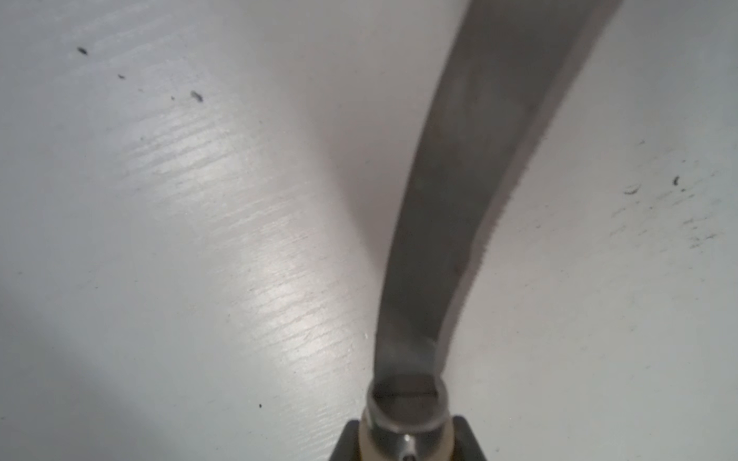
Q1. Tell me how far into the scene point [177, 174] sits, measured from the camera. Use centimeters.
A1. 11.1

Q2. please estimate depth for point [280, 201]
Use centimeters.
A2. 11.8

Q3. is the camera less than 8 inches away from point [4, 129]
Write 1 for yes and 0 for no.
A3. 1

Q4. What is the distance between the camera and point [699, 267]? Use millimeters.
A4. 149

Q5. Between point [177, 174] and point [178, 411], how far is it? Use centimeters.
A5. 9.6

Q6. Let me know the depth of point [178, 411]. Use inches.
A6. 5.9

